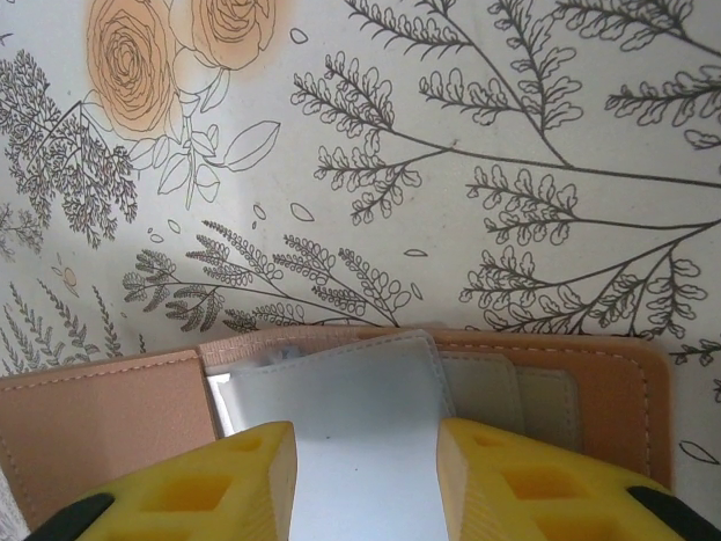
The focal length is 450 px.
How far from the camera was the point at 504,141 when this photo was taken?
0.077m

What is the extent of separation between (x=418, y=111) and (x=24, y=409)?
117mm

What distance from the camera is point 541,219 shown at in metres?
0.077

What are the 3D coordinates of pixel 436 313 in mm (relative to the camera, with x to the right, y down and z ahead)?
(16, 9, 92)

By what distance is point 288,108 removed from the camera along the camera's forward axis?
9.9 cm

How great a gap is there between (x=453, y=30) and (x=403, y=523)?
103mm

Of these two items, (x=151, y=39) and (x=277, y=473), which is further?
(x=151, y=39)

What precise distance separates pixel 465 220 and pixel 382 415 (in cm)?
4.6

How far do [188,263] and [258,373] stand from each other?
0.143 ft

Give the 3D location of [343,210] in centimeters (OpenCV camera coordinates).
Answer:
(-0.4, -1.3, 9.8)

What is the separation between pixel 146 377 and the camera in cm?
11.2

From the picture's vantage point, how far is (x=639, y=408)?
0.076 meters

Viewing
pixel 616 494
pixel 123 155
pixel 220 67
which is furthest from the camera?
pixel 123 155

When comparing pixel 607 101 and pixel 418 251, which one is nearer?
pixel 607 101

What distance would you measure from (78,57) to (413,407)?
139 mm

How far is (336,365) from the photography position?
0.099 metres

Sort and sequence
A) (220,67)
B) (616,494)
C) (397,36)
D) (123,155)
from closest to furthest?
(616,494) → (397,36) → (220,67) → (123,155)

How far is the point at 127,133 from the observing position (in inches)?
5.15

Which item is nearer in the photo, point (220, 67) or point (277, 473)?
point (277, 473)

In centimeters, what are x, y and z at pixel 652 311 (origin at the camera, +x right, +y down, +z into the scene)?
(4.7, 0.7, 7.2)

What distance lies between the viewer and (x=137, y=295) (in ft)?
0.492

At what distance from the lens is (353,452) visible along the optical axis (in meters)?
0.103
